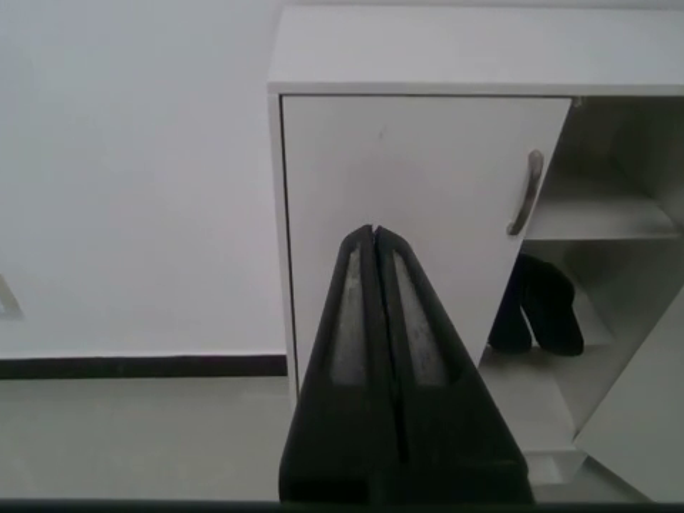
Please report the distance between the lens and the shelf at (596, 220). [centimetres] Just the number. 62.5
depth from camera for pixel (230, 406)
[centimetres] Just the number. 105.6
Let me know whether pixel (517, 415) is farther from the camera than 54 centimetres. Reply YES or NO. YES
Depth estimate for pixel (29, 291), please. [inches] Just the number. 36.1
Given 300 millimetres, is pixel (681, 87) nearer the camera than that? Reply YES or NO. NO
